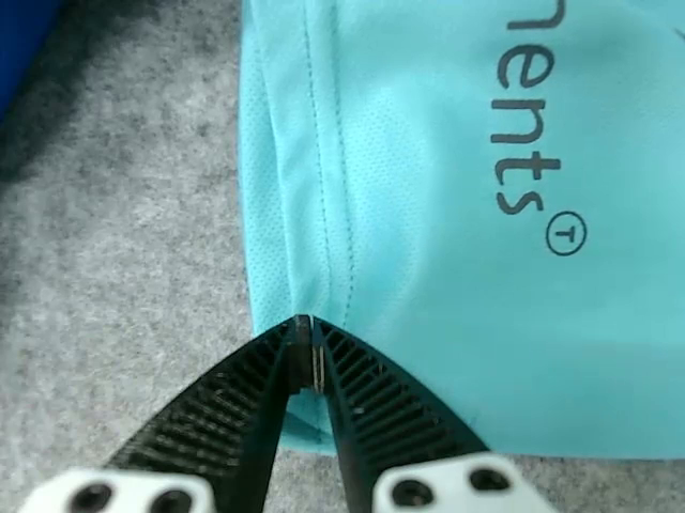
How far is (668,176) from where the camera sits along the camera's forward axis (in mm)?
120

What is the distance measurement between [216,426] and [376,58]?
9.3 centimetres

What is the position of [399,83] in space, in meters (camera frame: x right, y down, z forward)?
(0.017, -0.042, 0.123)

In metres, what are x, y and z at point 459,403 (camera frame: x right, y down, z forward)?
(0.034, 0.040, 0.129)

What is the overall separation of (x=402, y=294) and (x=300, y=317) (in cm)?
2.7

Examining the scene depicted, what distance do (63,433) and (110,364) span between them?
2.5 cm

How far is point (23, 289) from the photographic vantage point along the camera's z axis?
0.451 feet

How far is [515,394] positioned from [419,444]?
0.054 meters

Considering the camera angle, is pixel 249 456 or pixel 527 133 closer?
pixel 249 456

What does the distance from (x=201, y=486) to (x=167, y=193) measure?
0.083 meters

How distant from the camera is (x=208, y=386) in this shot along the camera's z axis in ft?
0.327

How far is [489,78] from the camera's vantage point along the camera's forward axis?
12.1 centimetres

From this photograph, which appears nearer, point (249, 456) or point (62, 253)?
point (249, 456)

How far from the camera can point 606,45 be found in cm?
11.8

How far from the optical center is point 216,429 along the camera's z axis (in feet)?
0.291

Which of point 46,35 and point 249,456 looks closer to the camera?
point 249,456

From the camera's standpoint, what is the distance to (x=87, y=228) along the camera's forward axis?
136 millimetres

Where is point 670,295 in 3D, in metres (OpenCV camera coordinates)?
(0.086, 0.011, 0.123)

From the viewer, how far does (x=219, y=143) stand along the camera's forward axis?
0.133 meters

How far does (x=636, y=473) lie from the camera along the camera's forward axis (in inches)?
5.32

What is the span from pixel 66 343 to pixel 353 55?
11.1 cm
